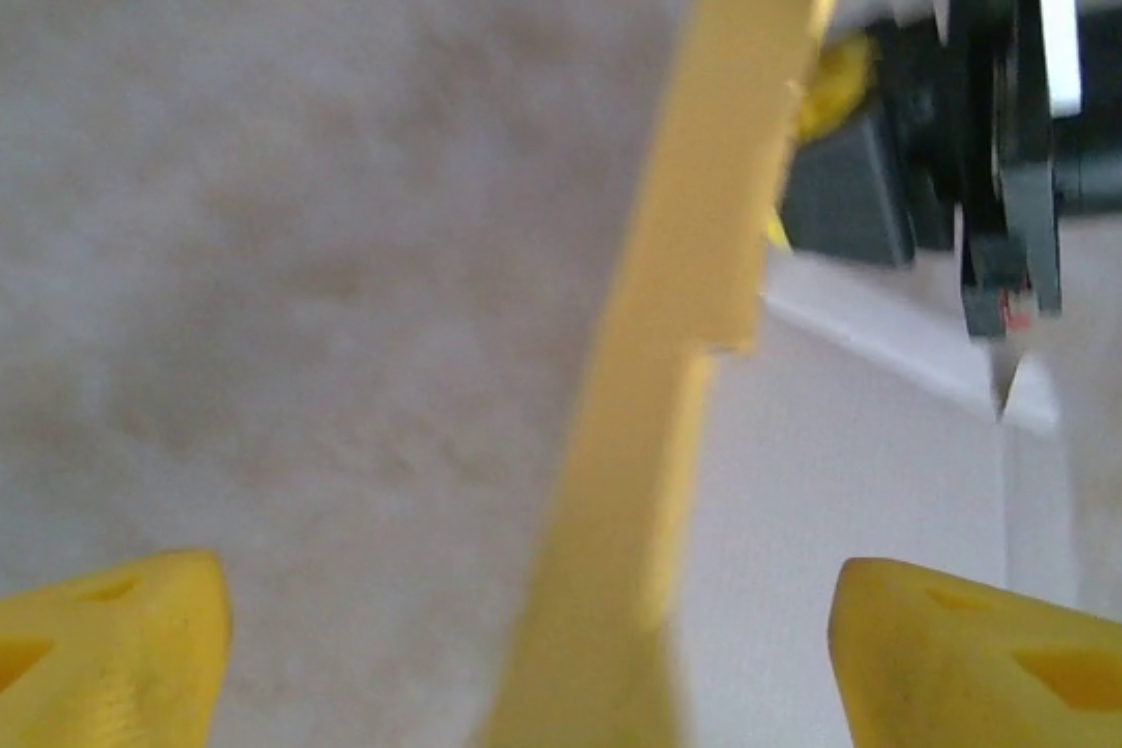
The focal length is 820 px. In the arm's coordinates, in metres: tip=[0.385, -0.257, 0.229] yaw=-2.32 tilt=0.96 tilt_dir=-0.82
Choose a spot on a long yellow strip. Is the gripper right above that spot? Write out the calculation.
Long yellow strip: pixel (584, 707)
Where the gripper would land: (464, 693)
Error right in the picture ≈ 0.014 m
Error up in the picture ≈ -0.010 m
Picture right, in the arm's axes = (cos(yaw), sin(yaw)) = (cos(-2.32), sin(-2.32)) = (-0.681, -0.732)
Picture up, in the arm's axes = (-sin(yaw), cos(yaw)) = (0.732, -0.681)
Move = error right × picture right + error up × picture up = 0.014 × (-0.681, -0.732) + (-0.010) × (0.732, -0.681) = (-0.017, -0.003) m
Goal = tip + move = (0.385, -0.257) + (-0.017, -0.003) = (0.368, -0.260) m
Distance to move = √((-0.017)² + (-0.003)²) = 0.017 m
Lined up (within 0.02 m)? 0.017 < 0.02, so yes
